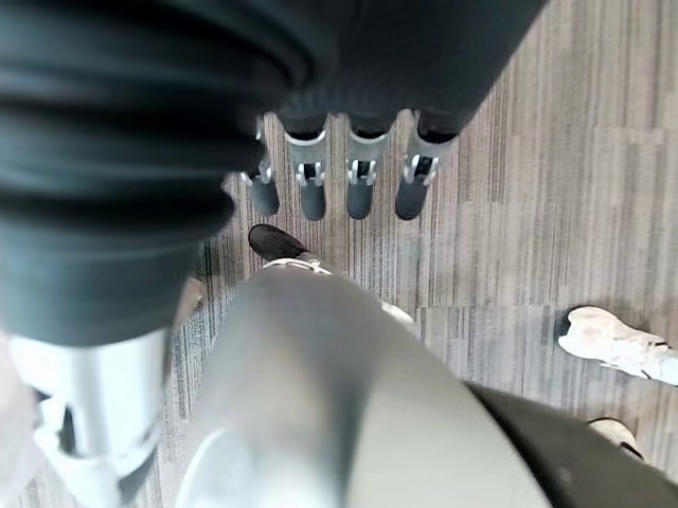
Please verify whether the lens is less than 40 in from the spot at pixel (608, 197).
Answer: yep
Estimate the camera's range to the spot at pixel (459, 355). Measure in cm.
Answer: 64.6 cm
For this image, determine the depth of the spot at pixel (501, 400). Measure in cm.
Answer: 6.8 cm
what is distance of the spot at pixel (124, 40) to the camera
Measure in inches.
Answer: 1.7 in
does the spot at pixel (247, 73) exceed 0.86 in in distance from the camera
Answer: yep
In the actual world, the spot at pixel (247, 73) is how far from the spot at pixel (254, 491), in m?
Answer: 0.087 m
